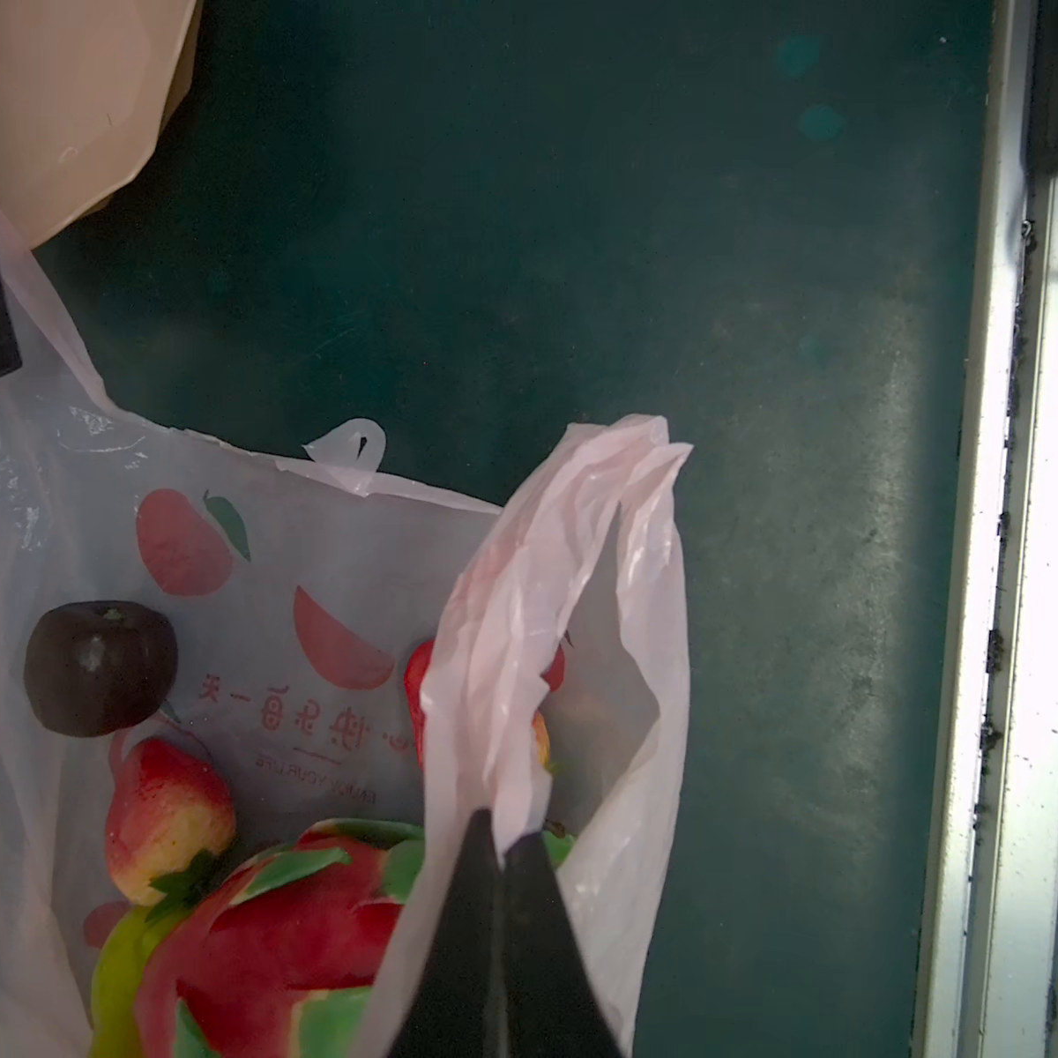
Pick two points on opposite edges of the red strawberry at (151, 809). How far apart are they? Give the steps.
Actual size ≈ 5.2 cm
Opposite edges: (120, 768), (191, 861)
Size in pixels = sqrt((191 - 120)^2 + (861 - 768)^2) = 117 px
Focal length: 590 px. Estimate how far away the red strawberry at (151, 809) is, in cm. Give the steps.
Distance = focal length * actual size / size in pixels = 590 * 5.2 / 117 = 26.2 cm
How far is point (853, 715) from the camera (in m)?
0.242
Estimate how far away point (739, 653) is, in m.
0.250
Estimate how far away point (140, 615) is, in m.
0.278
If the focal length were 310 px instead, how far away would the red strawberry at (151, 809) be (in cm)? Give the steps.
Distance = focal length * actual size / size in pixels = 310 * 5.2 / 117 = 13.8 cm
